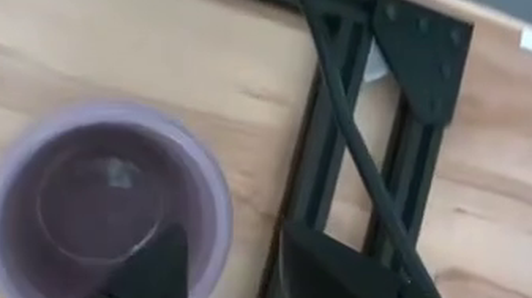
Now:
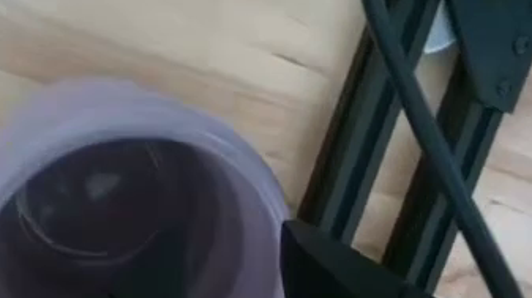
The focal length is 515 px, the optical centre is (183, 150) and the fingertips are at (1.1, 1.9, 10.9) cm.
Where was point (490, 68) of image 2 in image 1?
[422, 91]
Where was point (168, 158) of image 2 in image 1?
[159, 175]
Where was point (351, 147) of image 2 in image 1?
[310, 164]
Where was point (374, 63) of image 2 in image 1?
[323, 94]
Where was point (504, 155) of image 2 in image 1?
[461, 168]
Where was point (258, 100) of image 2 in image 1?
[233, 130]
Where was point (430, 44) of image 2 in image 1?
[367, 75]
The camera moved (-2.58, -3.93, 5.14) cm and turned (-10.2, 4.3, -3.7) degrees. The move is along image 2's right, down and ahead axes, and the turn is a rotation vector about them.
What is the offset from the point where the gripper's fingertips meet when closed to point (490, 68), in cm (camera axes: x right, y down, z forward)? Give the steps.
Match in image 1: (422, 91)
Lens distortion: small
With the camera's turn undone = (422, 91) rotated by (10.2, -4.3, 3.7) degrees = (390, 13)
Shift in x = 390 - 490 = -100 px
Pixels from centre = 390 - 183 = 207 px
Depth = (focal length * move right - pixels from centre * move ahead) / shift = (515 * (-2.58) - 207 * 5.14) / (-100) = (-1328.7 - 1063.98) / (-100) = -2392.68 / (-100) = 23.9 cm
Right of the camera: about 14.4 cm
Down from the camera: about -3.9 cm
Offset = (right, down, depth) - fingertips = (14.4, -3.9, 23.9) - (1.1, 1.9, 10.9) = (13.3, -5.8, 13.0) cm
If I closed now, would that point be between the fingertips? no
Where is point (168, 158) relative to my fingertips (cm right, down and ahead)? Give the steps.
Match in image 1: (159, 175)
Lens distortion: small
With the camera's turn undone = (159, 175) rotated by (10.2, -4.3, 3.7) degrees = (121, 80)
Shift in y = 80 - 158 = -78 px
Pixels from centre = 80 - 150 = -70 px
Depth = (focal length * move down - pixels from centre * move ahead) / shift = (515 * (-3.93) - (-70) * 5.14) / (-78) = (-2023.95 - (-359.8)) / (-78) = -1664.15 / (-78) = 21.3 cm
Right of the camera = (x - centre x) * depth / focal length = (168 - 183) * 21.3 / 515 = -0.6 cm
Down from the camera = (y - centre y) * depth / focal length = (158 - 150) * 21.3 / 515 = 0.3 cm
Offset = (right, down, depth) - fingertips = (-0.6, 0.3, 21.3) - (1.1, 1.9, 10.9) = (-1.7, -1.6, 10.4) cm
If I closed now, would that point be between the fingertips? no
